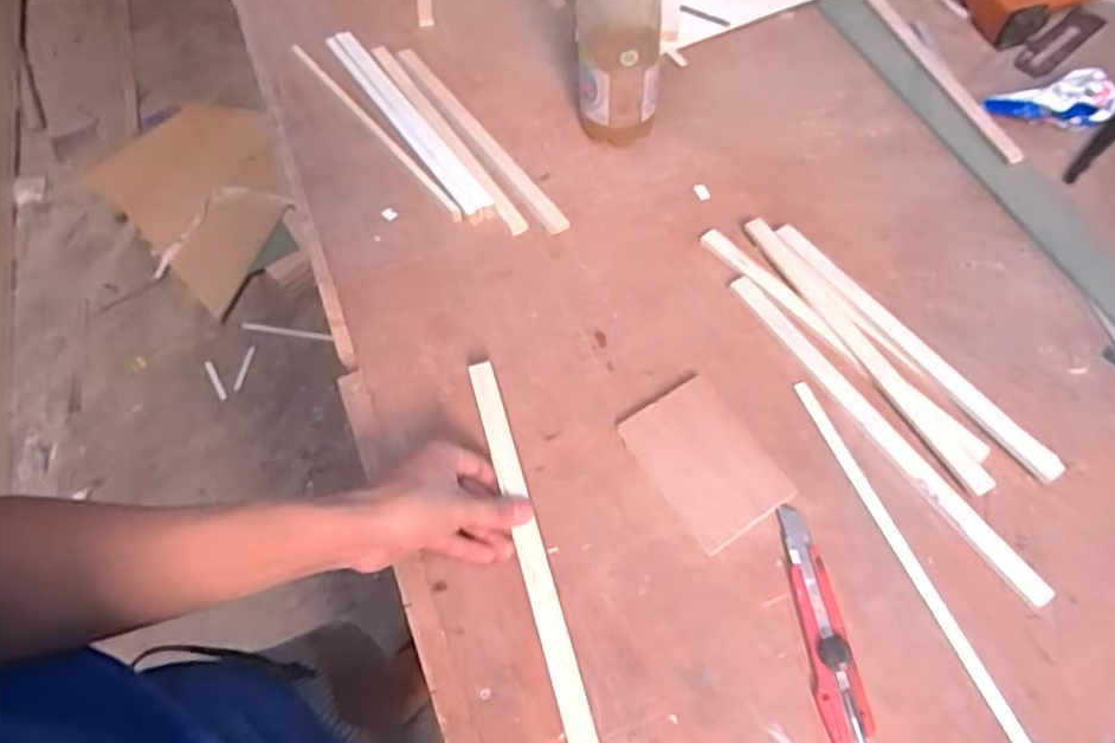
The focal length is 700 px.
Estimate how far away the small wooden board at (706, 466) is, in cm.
58.0
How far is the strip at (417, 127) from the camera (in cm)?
80.5
